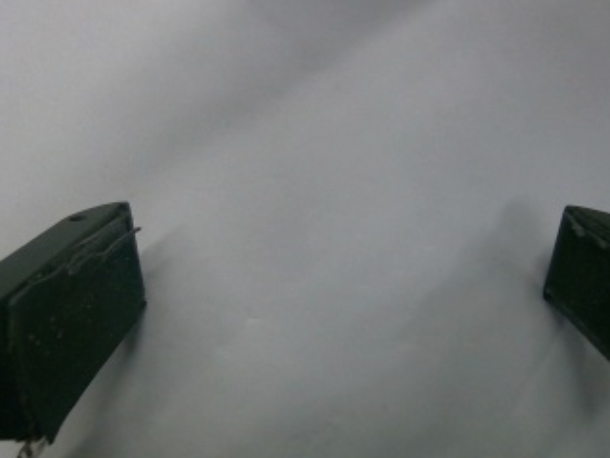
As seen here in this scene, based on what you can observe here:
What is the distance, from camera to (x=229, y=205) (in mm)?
107

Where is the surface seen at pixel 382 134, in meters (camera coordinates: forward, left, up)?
(0.115, -0.022, 0.026)

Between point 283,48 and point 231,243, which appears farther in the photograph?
point 283,48

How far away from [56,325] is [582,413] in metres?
0.104

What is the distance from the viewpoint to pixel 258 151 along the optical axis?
4.46 inches

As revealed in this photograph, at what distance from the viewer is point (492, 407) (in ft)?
0.292

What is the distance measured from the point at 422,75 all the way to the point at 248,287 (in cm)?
8.1

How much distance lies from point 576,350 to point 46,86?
0.157m

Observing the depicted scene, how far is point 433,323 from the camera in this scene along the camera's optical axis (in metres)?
0.096

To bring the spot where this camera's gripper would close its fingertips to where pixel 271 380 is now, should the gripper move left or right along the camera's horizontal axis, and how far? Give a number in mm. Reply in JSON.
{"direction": "left", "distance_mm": 20}

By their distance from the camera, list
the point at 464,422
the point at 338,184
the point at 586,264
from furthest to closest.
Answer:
the point at 338,184, the point at 464,422, the point at 586,264

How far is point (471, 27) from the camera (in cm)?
13.1

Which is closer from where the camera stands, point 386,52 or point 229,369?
point 229,369

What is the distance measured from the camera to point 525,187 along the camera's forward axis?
4.29 inches

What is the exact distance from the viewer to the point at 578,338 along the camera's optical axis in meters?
0.094

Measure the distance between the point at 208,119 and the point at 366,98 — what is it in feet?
0.150

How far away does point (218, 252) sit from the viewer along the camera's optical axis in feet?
0.336

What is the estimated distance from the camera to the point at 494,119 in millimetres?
118

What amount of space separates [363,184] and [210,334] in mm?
54

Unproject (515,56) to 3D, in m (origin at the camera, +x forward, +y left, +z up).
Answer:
(0.127, -0.066, 0.054)

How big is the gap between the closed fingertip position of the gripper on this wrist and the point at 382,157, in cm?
2.3

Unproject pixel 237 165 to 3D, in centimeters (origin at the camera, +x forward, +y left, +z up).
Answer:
(11.2, 1.8, 1.7)

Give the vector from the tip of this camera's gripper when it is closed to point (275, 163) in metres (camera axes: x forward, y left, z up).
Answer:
(0.001, 0.021, 0.020)

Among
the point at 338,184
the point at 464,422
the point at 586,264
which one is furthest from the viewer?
the point at 338,184

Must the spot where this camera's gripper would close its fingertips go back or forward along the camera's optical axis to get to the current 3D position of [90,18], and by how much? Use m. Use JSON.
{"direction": "forward", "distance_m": 0.021}

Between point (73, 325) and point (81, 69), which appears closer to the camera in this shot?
point (73, 325)
